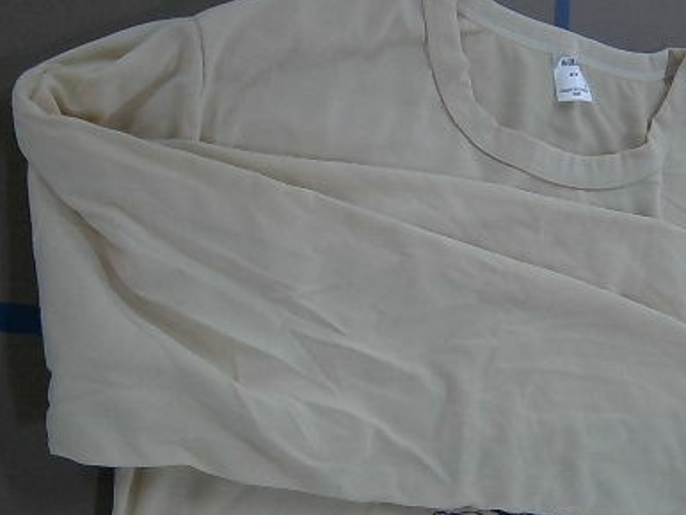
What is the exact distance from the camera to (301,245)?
1.112ft

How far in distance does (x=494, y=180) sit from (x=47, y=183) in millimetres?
201

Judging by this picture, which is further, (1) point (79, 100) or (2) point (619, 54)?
(2) point (619, 54)

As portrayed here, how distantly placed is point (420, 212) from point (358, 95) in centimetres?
5.9

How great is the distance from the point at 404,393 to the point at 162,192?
12.8 centimetres

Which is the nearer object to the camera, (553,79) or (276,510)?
(276,510)

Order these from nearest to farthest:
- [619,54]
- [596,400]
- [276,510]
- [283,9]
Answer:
[276,510] → [283,9] → [596,400] → [619,54]

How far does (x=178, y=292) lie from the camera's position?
1.033ft

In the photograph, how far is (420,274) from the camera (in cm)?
36.4

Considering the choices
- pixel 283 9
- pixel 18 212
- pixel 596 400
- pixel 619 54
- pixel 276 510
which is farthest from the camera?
pixel 619 54

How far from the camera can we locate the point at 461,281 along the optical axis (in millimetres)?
373

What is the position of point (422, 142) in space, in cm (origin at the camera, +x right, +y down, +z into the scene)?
(3.7, -5.3, 38.3)

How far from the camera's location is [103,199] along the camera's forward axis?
0.31 meters

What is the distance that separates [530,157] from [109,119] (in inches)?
7.92

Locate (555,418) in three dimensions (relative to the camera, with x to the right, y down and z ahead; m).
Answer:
(0.101, 0.077, 0.386)

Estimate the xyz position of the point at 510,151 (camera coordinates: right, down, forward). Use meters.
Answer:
(0.083, -0.052, 0.405)

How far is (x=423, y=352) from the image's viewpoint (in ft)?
1.18

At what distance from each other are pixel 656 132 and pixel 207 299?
11.01 inches

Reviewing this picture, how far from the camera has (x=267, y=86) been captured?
1.153 feet

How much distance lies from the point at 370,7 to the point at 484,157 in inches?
3.43

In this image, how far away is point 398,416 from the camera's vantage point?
0.35 metres

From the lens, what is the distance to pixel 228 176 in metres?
0.33

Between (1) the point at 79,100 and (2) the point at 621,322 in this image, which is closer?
(1) the point at 79,100
